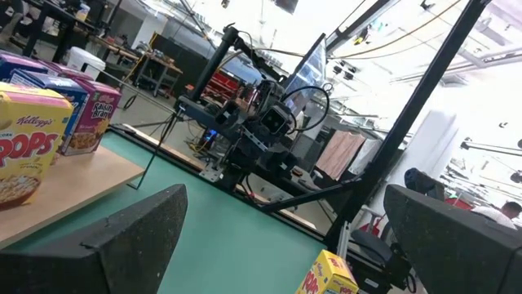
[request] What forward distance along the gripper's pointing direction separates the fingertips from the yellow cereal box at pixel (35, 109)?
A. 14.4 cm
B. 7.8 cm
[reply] A.
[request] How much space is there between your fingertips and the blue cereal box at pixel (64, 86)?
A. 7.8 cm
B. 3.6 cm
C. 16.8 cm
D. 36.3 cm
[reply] D.
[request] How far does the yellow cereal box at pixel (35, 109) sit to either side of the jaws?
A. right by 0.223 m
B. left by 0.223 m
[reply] B.
